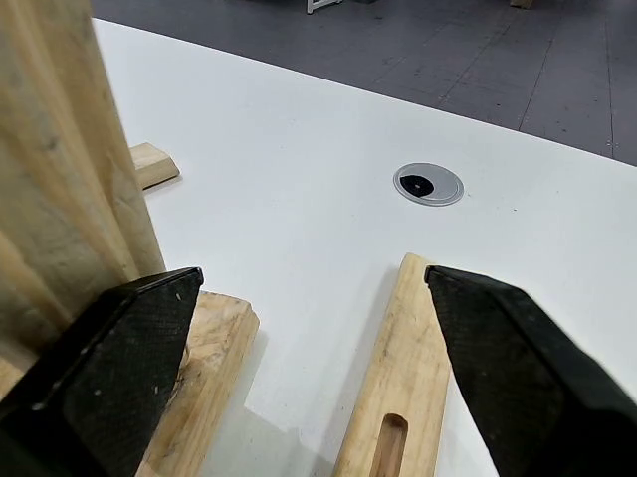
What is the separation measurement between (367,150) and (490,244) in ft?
0.470

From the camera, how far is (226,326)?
150 mm

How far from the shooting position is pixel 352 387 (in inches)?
6.33

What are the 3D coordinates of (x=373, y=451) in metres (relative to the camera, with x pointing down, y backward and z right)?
(0.081, -0.126, 0.024)

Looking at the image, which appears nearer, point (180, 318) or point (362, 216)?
point (180, 318)

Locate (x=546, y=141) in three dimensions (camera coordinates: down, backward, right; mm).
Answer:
(-117, -305, 233)

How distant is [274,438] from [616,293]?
0.765 feet

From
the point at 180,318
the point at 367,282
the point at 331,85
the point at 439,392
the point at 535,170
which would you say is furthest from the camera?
the point at 331,85

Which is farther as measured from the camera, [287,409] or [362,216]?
[362,216]

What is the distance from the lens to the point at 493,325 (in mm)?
67

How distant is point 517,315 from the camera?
0.062 m

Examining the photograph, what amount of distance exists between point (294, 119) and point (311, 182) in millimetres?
107

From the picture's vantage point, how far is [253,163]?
0.280m

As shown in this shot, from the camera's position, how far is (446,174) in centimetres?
27.4

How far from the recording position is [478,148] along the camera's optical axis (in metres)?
0.298

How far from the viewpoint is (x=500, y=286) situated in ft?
0.234

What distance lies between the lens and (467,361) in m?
0.077

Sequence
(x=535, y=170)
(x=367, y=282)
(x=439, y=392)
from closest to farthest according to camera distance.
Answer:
(x=439, y=392) → (x=367, y=282) → (x=535, y=170)

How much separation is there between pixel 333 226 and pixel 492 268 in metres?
0.115

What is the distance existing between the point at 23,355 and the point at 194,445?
0.084 metres

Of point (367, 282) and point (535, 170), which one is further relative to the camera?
point (535, 170)

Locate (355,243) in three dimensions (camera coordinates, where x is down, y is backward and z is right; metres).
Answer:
(-0.010, -0.222, 0.029)

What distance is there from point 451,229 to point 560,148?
175mm
